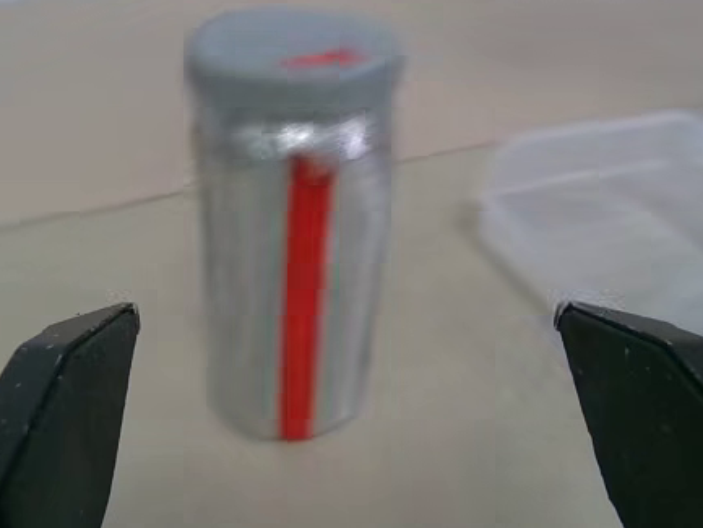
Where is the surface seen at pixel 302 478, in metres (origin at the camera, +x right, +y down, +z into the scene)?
(-0.014, 0.059, 0.173)

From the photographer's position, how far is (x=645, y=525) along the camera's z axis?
3.23 inches

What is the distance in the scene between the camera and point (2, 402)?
64mm

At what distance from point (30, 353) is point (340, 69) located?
88 millimetres

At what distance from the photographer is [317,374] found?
17.7 centimetres

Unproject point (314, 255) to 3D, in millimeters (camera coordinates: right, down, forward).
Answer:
(-9, -2, 152)

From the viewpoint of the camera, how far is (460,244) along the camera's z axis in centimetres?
26.2

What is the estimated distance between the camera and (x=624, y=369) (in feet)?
0.290

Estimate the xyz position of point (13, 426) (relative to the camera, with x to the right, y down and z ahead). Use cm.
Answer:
(-3.4, 1.6, 6.1)

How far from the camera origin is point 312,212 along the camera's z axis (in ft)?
0.473

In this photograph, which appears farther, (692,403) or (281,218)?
(281,218)

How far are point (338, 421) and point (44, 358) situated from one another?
125mm

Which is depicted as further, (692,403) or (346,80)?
(346,80)

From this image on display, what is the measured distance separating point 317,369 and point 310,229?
47mm

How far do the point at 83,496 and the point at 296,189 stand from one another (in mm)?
84

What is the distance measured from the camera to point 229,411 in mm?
184

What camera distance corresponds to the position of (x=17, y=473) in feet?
0.188

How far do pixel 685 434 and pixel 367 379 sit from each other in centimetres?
13.3

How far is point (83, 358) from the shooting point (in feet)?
0.246

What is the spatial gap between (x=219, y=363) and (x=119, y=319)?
0.090m
